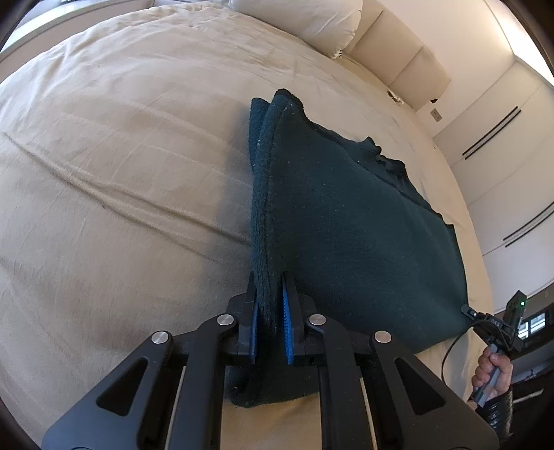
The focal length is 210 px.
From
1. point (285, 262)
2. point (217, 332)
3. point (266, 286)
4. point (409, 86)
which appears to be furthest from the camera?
point (409, 86)

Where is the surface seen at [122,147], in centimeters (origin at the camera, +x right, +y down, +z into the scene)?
(-10.2, -5.3, 11.4)

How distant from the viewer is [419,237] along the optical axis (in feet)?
0.716

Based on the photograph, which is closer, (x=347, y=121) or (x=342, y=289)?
(x=342, y=289)

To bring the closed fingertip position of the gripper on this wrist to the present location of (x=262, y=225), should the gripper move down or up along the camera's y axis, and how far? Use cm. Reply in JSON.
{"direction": "up", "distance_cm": 3.4}

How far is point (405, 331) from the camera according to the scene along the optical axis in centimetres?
15.1

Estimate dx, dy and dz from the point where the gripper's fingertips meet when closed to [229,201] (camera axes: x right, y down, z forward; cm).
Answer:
(-2.7, -5.0, 0.8)

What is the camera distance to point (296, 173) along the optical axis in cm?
15.5

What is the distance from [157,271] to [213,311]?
1.42 inches

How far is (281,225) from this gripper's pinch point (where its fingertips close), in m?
0.035

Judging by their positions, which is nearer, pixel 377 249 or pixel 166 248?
pixel 166 248

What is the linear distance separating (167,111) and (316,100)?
0.876ft

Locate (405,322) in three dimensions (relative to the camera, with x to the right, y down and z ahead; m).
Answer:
(0.124, 0.089, 0.153)

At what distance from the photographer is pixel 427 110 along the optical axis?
1565 mm

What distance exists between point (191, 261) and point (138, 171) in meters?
0.068

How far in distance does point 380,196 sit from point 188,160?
19.1 centimetres

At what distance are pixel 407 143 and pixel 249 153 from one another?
668 mm

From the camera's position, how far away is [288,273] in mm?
110

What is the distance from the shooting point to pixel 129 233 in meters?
0.098

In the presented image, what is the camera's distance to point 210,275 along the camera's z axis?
0.112m

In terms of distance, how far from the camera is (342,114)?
0.352 m

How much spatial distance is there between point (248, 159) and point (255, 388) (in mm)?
159

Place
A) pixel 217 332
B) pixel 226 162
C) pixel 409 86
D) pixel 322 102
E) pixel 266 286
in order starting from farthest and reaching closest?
pixel 409 86 > pixel 322 102 > pixel 226 162 > pixel 266 286 > pixel 217 332

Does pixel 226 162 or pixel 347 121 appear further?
pixel 347 121

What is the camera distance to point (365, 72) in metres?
1.043

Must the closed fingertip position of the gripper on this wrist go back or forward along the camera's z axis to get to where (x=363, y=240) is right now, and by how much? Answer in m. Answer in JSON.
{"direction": "forward", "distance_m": 0.034}

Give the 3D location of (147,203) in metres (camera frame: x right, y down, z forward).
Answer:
(-0.072, -0.012, 0.110)
